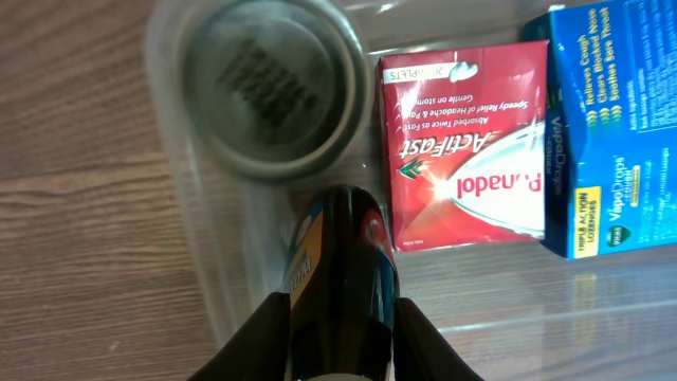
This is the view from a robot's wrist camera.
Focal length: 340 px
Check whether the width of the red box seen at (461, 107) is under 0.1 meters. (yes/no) Yes.
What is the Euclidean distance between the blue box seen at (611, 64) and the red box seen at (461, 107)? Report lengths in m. 0.068 meters.
